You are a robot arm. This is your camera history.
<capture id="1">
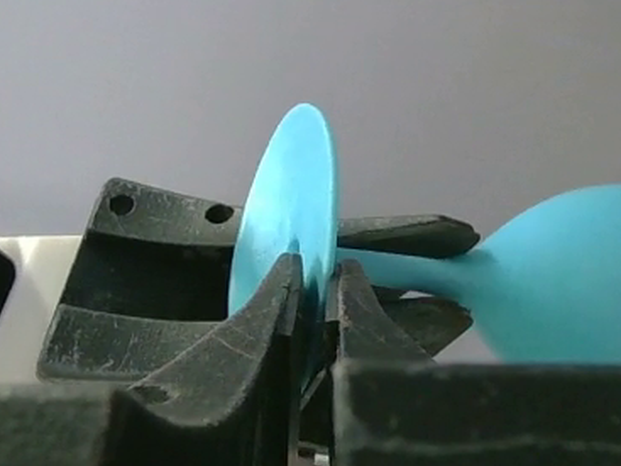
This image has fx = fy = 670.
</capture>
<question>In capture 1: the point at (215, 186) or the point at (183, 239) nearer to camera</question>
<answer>point at (183, 239)</answer>
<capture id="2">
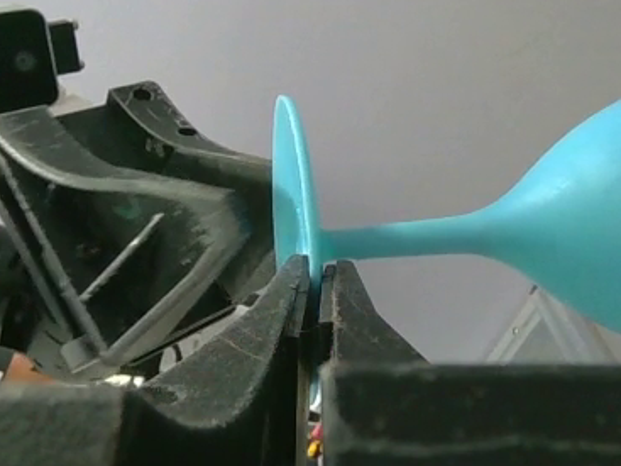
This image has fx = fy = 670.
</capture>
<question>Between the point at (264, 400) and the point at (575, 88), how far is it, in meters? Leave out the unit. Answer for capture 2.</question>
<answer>0.611</answer>
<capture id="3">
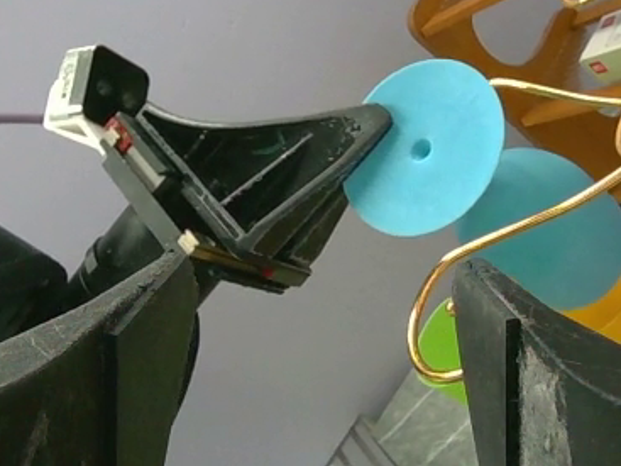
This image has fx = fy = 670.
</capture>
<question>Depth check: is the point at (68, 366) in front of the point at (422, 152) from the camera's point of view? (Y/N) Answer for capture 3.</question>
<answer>Y</answer>
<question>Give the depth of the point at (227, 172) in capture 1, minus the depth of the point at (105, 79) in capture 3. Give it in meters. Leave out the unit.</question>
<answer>0.308</answer>
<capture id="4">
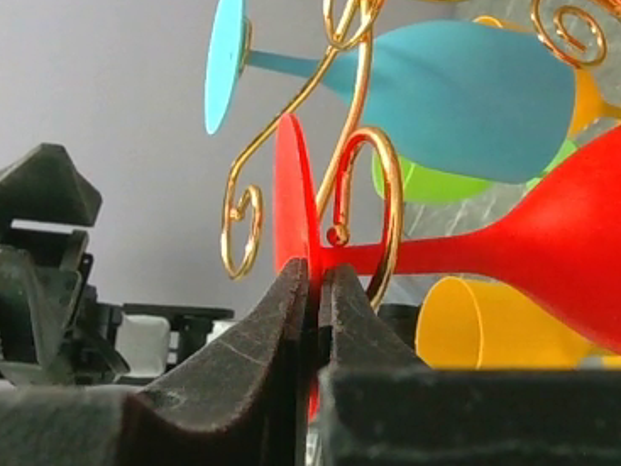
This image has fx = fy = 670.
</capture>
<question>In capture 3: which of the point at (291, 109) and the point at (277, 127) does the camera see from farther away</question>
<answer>point at (291, 109)</answer>
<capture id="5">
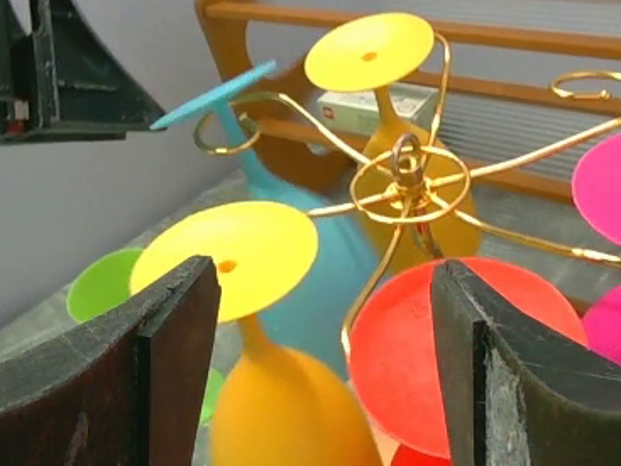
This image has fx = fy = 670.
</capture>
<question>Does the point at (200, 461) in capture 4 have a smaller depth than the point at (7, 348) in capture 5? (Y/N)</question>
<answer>Y</answer>
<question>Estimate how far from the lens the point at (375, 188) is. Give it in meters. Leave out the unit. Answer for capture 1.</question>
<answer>0.655</answer>
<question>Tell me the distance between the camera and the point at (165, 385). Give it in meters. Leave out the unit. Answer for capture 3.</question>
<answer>0.132</answer>
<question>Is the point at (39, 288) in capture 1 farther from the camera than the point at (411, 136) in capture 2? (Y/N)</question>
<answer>N</answer>
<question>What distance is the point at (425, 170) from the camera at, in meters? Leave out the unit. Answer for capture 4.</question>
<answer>0.514</answer>
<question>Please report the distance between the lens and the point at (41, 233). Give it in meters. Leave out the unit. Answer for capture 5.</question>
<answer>0.834</answer>
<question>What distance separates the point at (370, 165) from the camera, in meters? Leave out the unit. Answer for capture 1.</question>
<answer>0.643</answer>
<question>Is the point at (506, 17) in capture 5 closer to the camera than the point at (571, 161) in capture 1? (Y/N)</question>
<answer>Y</answer>
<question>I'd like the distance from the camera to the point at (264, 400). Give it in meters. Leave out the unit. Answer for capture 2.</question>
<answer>0.073</answer>
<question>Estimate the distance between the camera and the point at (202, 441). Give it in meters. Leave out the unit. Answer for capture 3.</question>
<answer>0.794</answer>
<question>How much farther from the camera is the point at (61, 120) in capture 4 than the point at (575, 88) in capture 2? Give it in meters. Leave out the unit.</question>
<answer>0.156</answer>
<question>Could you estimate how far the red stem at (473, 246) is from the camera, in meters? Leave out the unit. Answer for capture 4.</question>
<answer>0.169</answer>
